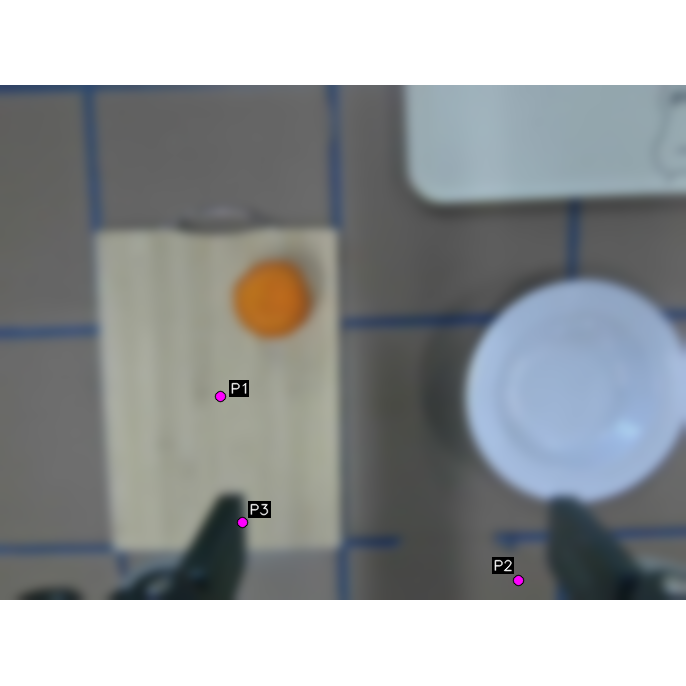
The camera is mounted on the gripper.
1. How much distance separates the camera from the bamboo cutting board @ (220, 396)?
507 mm
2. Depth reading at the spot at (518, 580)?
544 mm
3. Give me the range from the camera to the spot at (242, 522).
146 mm
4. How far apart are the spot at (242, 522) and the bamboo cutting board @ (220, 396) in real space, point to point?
374 mm
